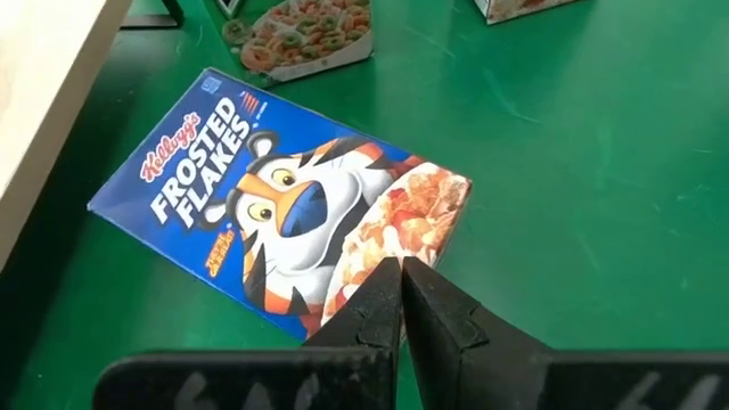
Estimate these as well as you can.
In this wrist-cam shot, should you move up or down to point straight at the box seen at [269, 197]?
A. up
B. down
A. up
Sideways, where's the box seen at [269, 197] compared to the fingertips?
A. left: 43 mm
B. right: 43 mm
A. left: 43 mm
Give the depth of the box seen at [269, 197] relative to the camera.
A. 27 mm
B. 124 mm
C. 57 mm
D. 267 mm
B. 124 mm
